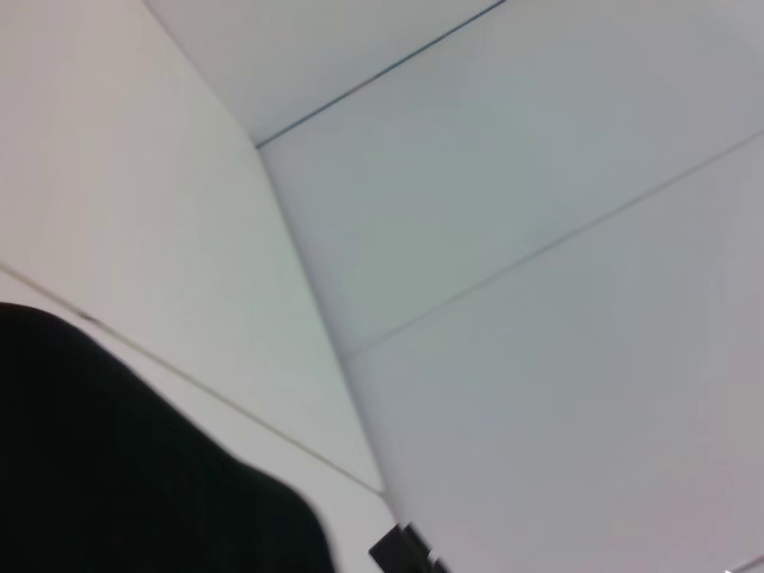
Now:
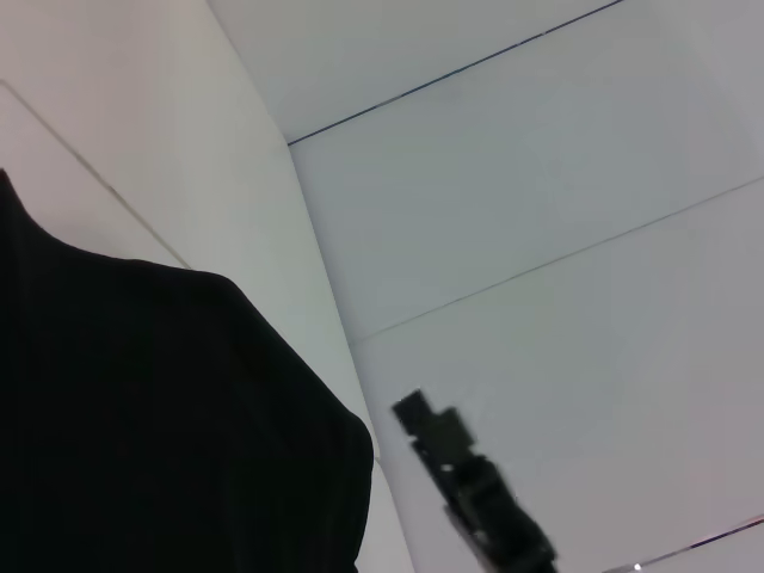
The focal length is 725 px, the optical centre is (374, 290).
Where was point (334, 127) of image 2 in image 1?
[307, 119]
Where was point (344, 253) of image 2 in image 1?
[327, 258]
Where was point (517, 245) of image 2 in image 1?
[521, 228]
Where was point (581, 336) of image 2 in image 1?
[607, 326]
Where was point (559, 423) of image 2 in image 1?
[589, 433]
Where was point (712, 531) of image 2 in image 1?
out of view
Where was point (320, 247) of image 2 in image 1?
[300, 254]
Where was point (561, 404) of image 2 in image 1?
[590, 409]
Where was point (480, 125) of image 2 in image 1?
[468, 97]
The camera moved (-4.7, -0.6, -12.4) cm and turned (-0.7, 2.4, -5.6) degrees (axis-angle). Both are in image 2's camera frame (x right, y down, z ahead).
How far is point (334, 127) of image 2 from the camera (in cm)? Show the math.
Same point in image 1: (307, 119)
Lens distortion: small
Without the rotation = (307, 119) rotated by (0.7, -2.4, 5.6) degrees = (294, 102)
Shift in x = 294 - 334 = -40 px
Pixels from centre = 294 - 374 = -80 px
Depth = (focal length * move right - pixels from centre * move ahead) / shift = (725 * (-4.7) - (-80) * (-12.4)) / (-40) = (-3407.5 - 992) / (-40) = -4399.5 / (-40) = 110.0 cm
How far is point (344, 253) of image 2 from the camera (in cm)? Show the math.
Same point in image 1: (327, 258)
Lens distortion: small
Without the rotation = (327, 258) rotated by (0.7, -2.4, 5.6) degrees = (300, 243)
Shift in x = 300 - 344 = -44 px
Pixels from centre = 300 - 374 = -74 px
Depth = (focal length * move right - pixels from centre * move ahead) / shift = (725 * (-4.7) - (-74) * (-12.4)) / (-44) = (-3407.5 - 917.6) / (-44) = -4325.1 / (-44) = 98.3 cm
